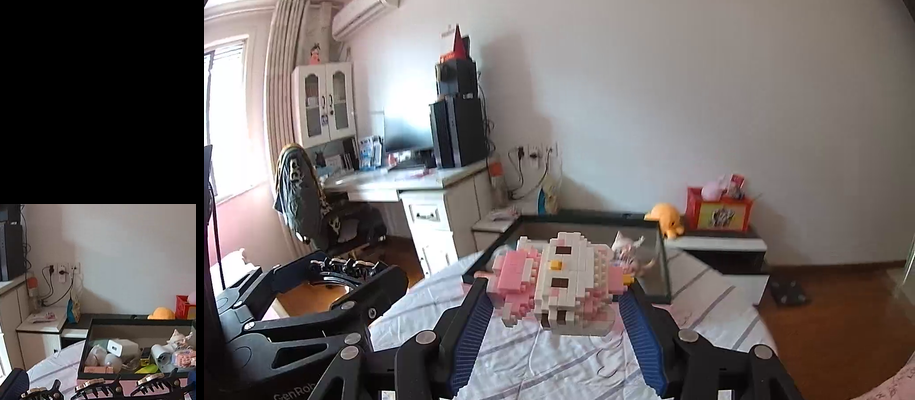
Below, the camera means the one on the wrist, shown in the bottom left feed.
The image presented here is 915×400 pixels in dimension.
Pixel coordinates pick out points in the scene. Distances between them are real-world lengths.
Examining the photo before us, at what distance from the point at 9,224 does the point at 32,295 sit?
0.533 meters

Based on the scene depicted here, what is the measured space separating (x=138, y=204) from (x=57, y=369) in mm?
1303

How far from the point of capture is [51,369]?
0.412 metres

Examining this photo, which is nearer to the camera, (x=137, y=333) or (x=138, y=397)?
(x=138, y=397)

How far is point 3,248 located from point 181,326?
1.099 m

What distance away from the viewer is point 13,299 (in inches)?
48.11

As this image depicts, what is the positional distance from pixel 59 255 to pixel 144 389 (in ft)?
4.807

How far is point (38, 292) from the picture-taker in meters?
1.502

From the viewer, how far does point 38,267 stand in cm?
151.3

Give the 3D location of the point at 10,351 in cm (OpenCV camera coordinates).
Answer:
(-54.6, 30.5, 118.1)

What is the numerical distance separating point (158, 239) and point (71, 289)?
723 millimetres

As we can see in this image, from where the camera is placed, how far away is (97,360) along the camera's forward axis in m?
0.378

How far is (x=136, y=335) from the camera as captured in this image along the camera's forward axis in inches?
21.21

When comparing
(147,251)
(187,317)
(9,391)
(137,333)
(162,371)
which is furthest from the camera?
(147,251)

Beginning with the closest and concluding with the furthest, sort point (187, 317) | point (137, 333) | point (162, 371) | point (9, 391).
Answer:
point (9, 391), point (162, 371), point (137, 333), point (187, 317)

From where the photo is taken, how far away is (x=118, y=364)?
0.382m

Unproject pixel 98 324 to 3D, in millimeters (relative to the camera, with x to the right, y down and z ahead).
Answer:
(1, 58, 537)

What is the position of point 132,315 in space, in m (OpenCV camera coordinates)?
(0.263, 0.100, 1.545)

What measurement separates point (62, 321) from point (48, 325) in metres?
0.106

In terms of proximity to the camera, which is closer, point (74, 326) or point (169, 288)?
point (74, 326)

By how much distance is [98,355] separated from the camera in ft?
1.267

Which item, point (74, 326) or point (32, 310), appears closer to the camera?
point (74, 326)

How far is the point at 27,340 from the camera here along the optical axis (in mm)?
1264
